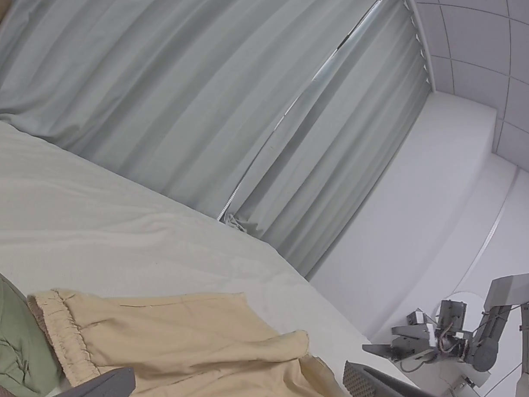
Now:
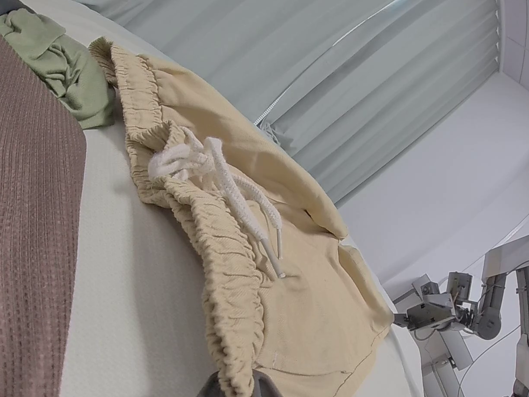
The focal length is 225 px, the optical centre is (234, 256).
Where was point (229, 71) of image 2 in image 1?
[184, 178]
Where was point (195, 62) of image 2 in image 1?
[152, 176]
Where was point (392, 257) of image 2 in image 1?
[381, 303]
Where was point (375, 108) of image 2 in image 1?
[328, 172]
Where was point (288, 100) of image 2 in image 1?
[245, 190]
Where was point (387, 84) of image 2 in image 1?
[332, 147]
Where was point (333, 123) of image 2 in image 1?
[291, 198]
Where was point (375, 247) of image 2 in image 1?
[361, 298]
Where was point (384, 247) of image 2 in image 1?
[370, 296]
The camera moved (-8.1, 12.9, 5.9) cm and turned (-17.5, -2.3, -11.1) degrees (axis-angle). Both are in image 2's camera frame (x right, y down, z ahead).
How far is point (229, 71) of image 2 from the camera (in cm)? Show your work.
Same point in image 1: (184, 178)
Lens distortion: too large to triangulate
Depth by eye ~ 92.6 cm
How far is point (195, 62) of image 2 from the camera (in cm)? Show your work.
Same point in image 1: (152, 176)
Lens distortion: too large to triangulate
Depth by eye ~ 84.0 cm
